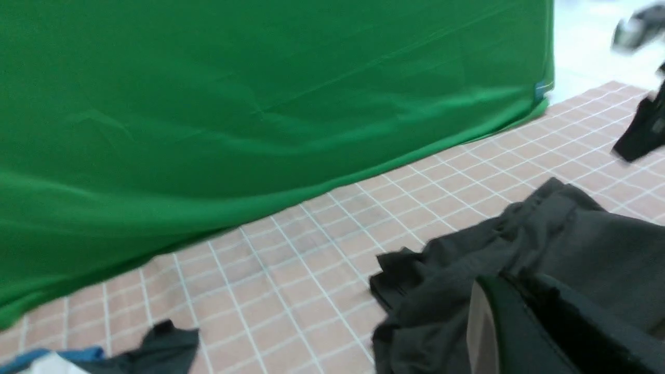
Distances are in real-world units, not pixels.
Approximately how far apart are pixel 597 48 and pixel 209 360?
1.06 m

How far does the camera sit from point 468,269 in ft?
1.58

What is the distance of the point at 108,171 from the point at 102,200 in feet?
0.13

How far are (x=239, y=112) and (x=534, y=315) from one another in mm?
560

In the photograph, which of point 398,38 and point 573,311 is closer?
point 573,311

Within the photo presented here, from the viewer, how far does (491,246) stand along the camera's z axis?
0.54m

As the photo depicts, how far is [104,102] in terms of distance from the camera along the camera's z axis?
540 millimetres

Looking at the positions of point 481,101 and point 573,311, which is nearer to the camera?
point 573,311

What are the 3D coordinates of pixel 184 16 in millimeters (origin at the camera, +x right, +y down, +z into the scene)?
(-170, -200, 536)

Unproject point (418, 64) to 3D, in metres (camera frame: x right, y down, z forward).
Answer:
(0.125, -0.190, 0.697)

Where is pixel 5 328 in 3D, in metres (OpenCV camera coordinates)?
(-0.400, 0.165, 0.571)

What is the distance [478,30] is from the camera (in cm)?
71.6

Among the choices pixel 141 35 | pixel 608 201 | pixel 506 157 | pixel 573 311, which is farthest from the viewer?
pixel 506 157

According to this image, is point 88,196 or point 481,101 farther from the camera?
point 481,101

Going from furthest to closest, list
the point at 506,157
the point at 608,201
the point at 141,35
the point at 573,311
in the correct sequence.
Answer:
the point at 506,157
the point at 608,201
the point at 141,35
the point at 573,311

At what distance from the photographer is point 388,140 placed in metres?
0.74

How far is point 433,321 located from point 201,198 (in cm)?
35.9

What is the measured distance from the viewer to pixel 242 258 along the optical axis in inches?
24.33

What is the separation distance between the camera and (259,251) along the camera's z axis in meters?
0.63

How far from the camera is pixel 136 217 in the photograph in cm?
61.0

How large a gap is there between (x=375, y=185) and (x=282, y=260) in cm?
20.3

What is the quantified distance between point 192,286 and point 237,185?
15.4cm

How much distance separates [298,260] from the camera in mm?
598
